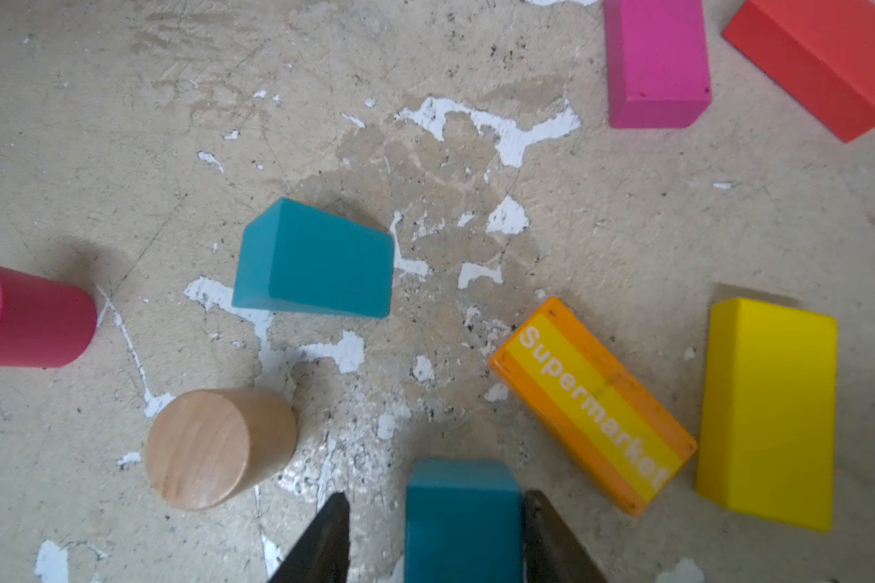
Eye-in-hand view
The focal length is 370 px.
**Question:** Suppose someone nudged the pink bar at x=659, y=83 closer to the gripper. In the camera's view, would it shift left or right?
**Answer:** Left

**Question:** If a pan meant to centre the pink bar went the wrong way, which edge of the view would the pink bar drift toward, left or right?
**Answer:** Right

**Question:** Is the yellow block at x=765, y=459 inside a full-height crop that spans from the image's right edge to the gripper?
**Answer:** Yes

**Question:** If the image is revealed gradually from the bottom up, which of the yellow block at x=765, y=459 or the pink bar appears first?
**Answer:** The yellow block

